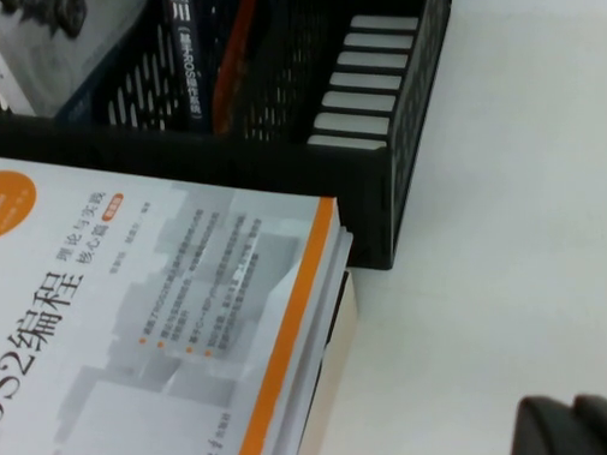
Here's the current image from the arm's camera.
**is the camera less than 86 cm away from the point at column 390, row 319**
Yes.

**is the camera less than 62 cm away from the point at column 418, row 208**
Yes.

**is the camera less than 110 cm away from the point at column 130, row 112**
Yes.

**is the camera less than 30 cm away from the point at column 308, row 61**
No.

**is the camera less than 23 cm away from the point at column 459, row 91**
No.

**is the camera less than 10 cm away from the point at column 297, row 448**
No.

